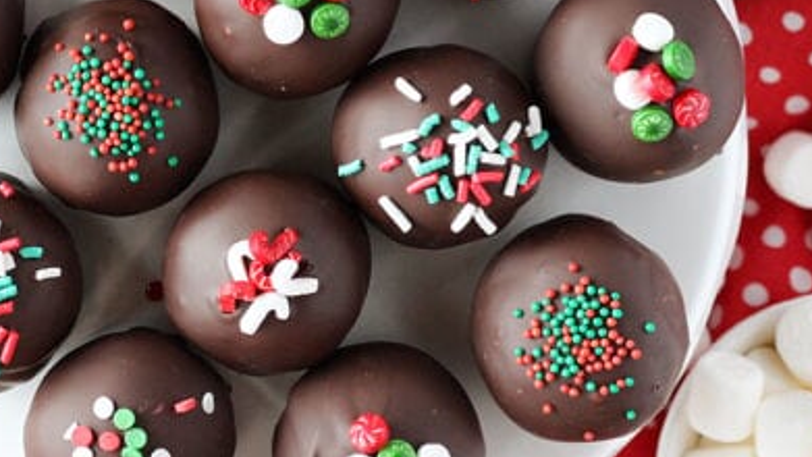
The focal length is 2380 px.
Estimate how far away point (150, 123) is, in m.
0.315
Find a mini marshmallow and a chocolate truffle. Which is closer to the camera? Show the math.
Mini marshmallow: at (792, 439), depth ~ 36.4 cm
Chocolate truffle: at (578, 331), depth ~ 31.2 cm
Depths: 31.2 < 36.4
Answer: chocolate truffle
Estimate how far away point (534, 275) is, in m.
0.317
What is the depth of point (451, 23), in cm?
33.7
